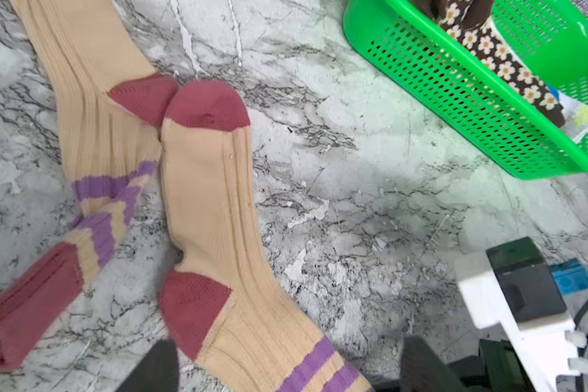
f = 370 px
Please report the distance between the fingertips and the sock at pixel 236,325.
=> about 6.3 inches
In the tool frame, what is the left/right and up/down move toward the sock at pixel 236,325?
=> left by 1.2 inches, down by 4.7 inches
